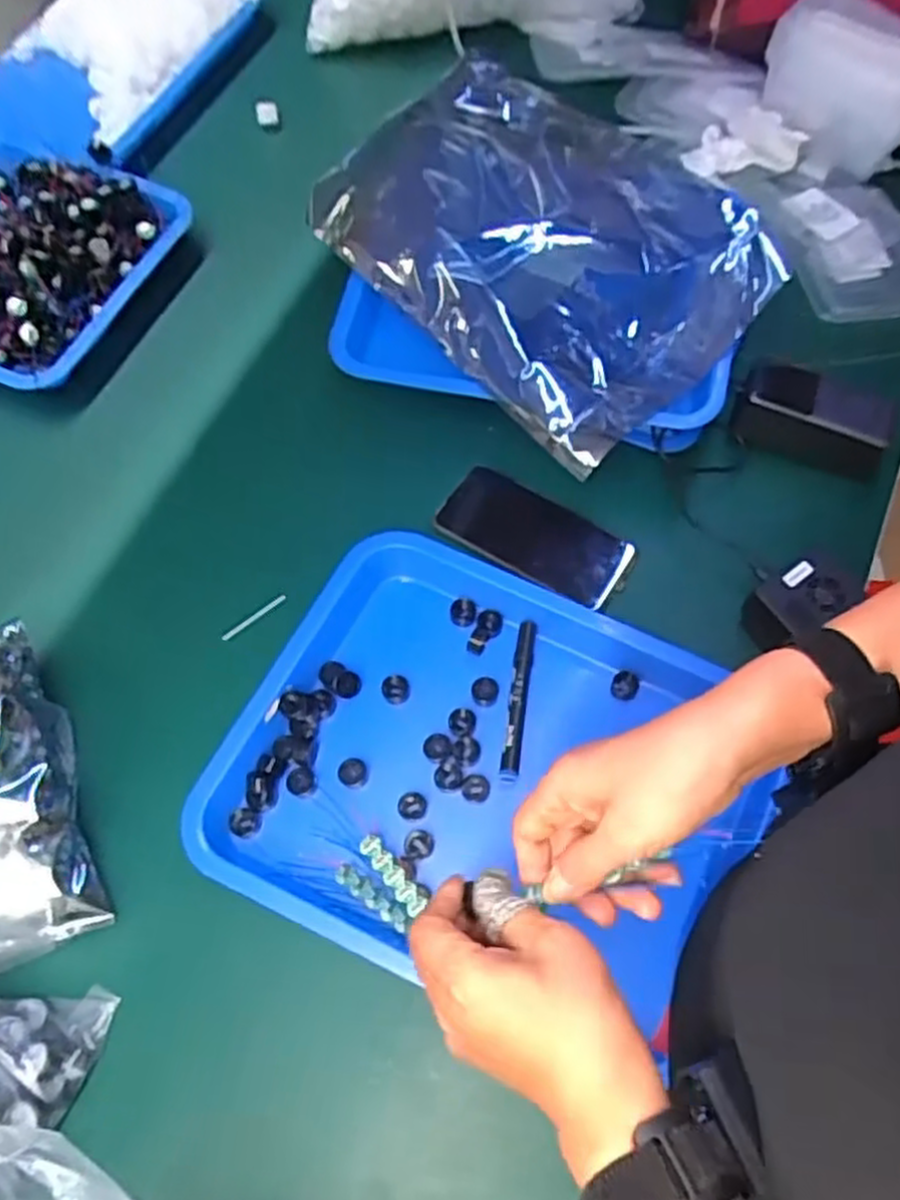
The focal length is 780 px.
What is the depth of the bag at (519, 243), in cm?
63.1
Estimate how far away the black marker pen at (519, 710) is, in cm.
59.3
